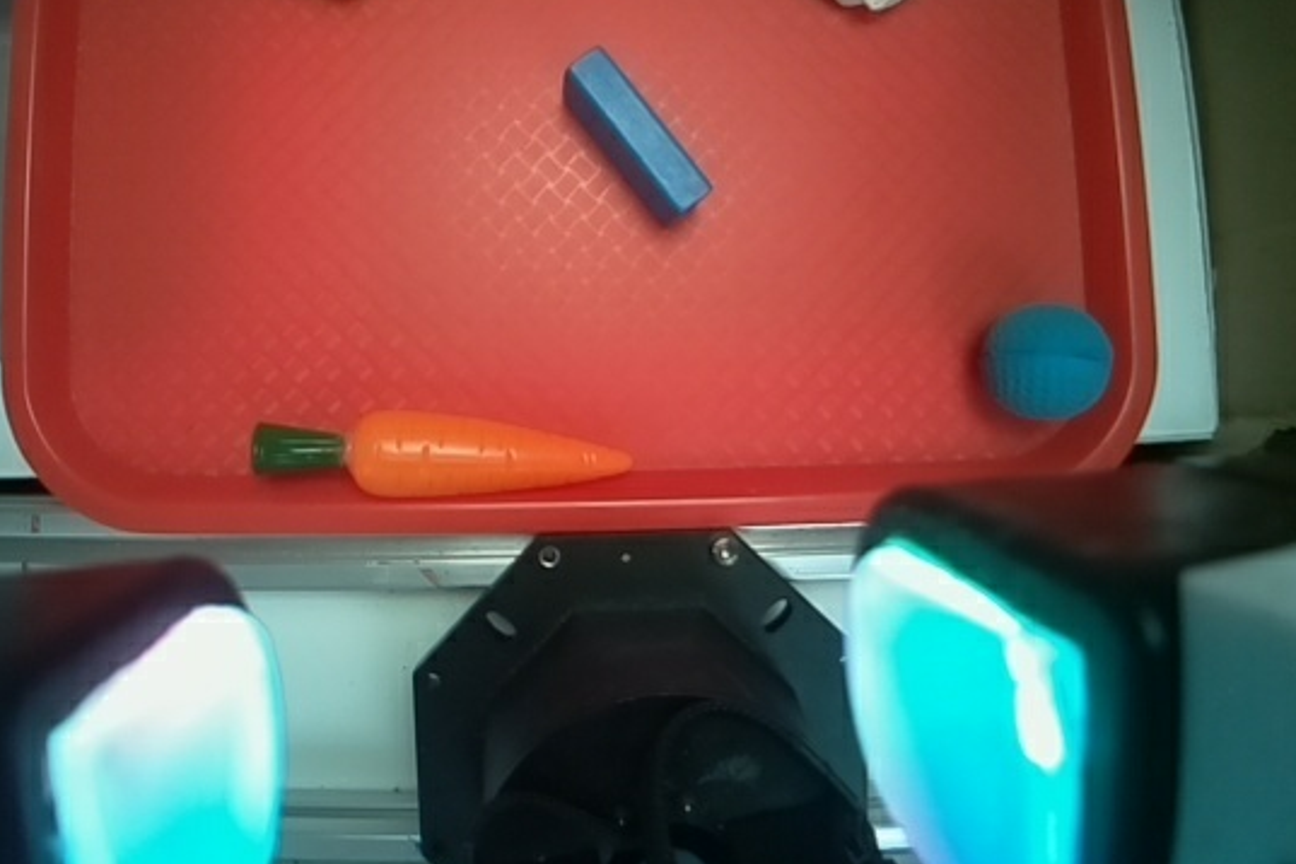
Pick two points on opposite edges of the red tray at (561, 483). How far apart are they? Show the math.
Physical size ≈ 42.1 cm
Edge pixels: (13, 133), (1135, 133)
Apparent size = 1135 − 13 = 1122 px
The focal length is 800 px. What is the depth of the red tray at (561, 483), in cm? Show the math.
Depth = focal length × physical size / apparent size = 800 × 42.1 / 1122 = 30.0 cm
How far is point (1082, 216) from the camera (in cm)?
30.3
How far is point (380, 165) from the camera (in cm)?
29.9
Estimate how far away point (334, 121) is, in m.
0.300
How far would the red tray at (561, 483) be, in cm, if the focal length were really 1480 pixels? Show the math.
Depth = focal length × physical size / apparent size = 1480 × 42.1 / 1122 = 55.5 cm
